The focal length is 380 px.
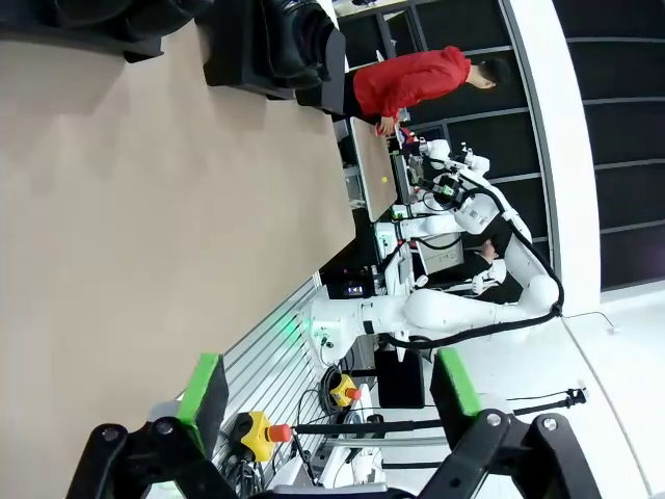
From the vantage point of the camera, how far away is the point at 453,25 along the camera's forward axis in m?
4.191

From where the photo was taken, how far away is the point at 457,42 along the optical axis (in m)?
4.241

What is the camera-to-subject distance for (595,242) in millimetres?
4070

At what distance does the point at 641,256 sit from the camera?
3.871 meters

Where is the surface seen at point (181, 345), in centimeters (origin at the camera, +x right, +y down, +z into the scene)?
(-17.9, 10.7, 41.6)

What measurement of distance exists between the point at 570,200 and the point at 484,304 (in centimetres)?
416.5

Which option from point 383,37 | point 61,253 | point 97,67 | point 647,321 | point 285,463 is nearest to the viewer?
point 61,253

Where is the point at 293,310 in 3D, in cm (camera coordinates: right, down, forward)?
(-10.6, 15.1, 102.8)

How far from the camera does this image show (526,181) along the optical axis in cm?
449.9

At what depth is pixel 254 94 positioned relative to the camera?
674 mm

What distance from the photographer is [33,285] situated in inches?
9.64

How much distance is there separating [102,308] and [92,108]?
0.206m

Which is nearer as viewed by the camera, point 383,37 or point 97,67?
point 97,67

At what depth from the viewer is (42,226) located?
25.9 cm

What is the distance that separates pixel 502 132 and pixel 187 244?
492.5 centimetres

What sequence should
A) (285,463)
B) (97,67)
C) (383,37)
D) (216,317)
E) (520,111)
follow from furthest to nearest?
(383,37) > (520,111) > (285,463) > (216,317) > (97,67)

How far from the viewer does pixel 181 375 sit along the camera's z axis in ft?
1.336

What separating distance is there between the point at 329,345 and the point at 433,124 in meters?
4.382

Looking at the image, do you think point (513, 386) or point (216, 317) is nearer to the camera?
point (216, 317)

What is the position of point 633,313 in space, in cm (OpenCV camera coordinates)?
(385.9, 74.0, 368.7)

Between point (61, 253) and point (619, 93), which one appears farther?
point (619, 93)

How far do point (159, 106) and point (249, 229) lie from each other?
25.1 centimetres

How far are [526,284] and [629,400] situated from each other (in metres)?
2.852
